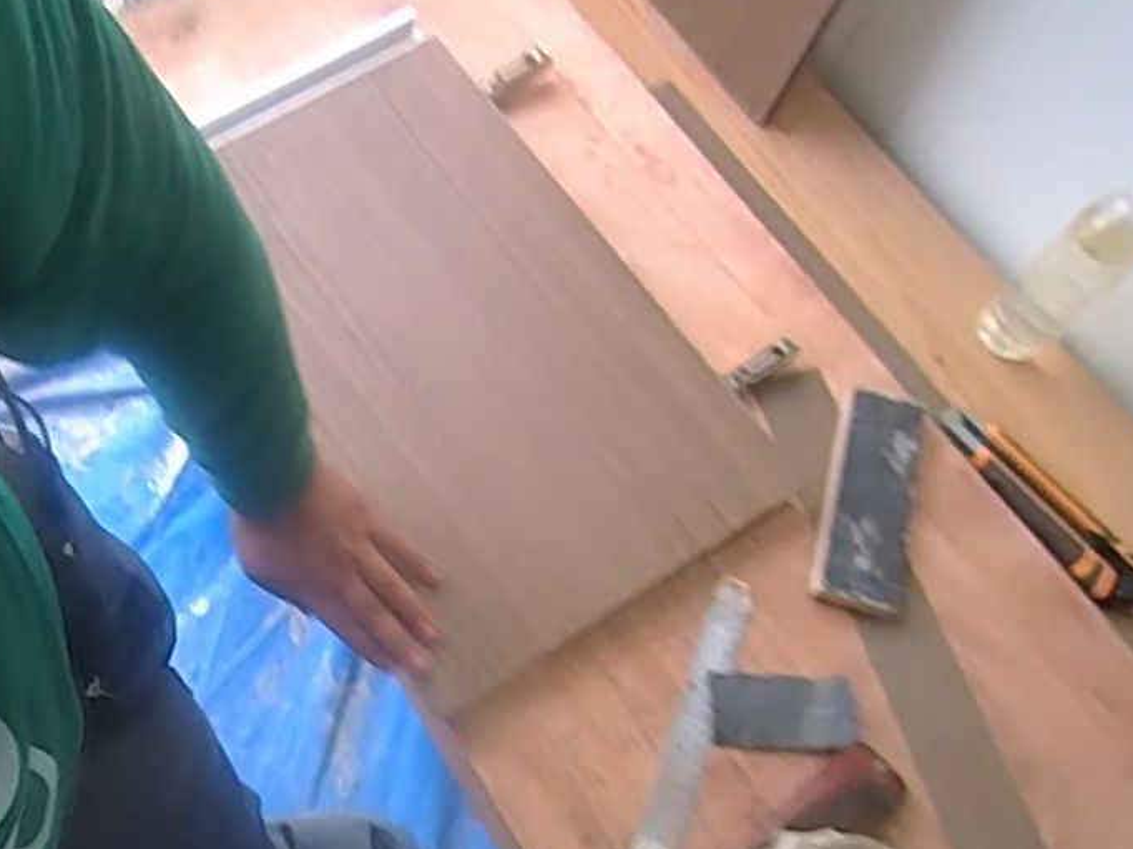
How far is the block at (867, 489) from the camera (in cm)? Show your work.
Edge pixels: (888, 394), (855, 613)
Real size ≈ 16.8 cm
Apparent size = √((888 − 855)² + (613 − 394)²) = 221 px
Focal length ≈ 980 px
Distance = focal length × real size ÷ apparent size = 980 × 16.8 ÷ 221 = 74.5 cm
